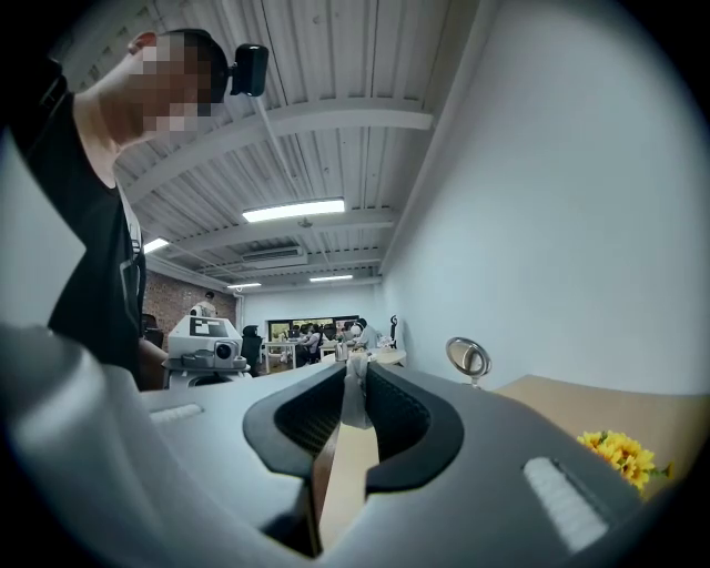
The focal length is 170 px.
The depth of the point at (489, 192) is 0.90 m.
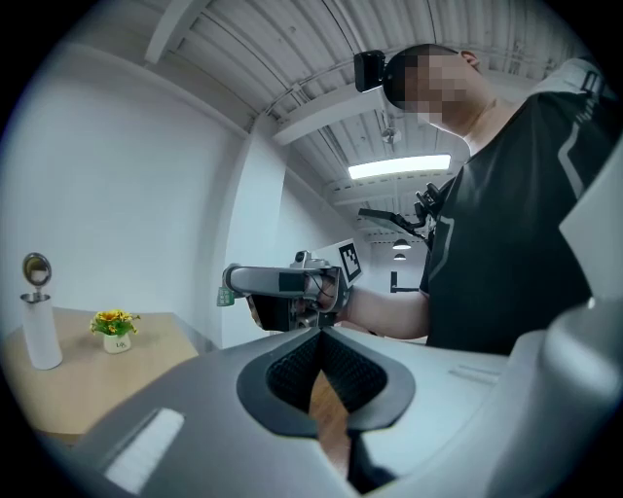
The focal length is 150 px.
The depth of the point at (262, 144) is 1.38 m.
